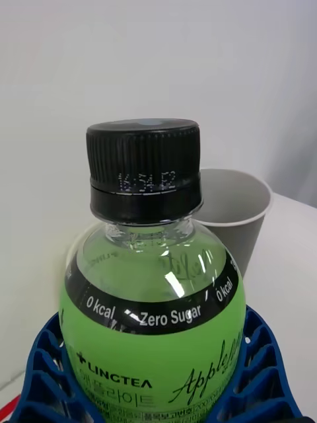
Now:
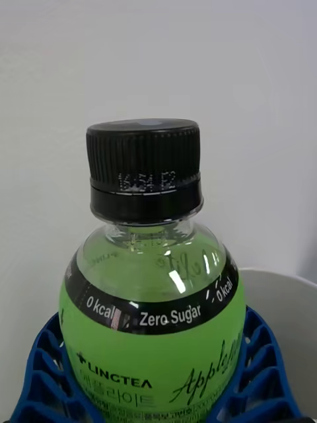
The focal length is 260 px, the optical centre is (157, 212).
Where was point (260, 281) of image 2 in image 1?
[215, 175]
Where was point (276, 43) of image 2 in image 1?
[215, 3]
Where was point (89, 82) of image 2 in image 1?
[94, 52]
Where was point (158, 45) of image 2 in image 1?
[130, 23]
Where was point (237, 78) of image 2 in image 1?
[185, 34]
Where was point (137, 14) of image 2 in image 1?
[116, 7]
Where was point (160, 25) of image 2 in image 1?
[129, 10]
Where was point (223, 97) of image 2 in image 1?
[176, 48]
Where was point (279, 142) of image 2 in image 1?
[226, 75]
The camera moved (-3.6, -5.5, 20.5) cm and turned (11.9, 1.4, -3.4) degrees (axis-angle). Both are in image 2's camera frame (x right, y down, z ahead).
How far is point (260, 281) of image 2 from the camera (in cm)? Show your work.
Same point in image 1: (215, 175)
Lens distortion: small
Without the rotation = (215, 175) rotated by (-11.9, -1.4, 3.4) degrees = (208, 233)
Disparity in x = 208 - 260 = -52 px
Pixels from centre = 208 - 157 = 51 px
Depth = (focal length * move right - pixels from centre * move ahead) / disparity = (260 * (-3.6) - 51 * 20.5) / (-52) = (-936 - 1045.5) / (-52) = -1981.5 / (-52) = 38.1 cm
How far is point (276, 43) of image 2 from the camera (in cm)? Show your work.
Same point in image 1: (215, 3)
Lens distortion: too large to triangulate
Depth by eye ≈ 30.9 cm
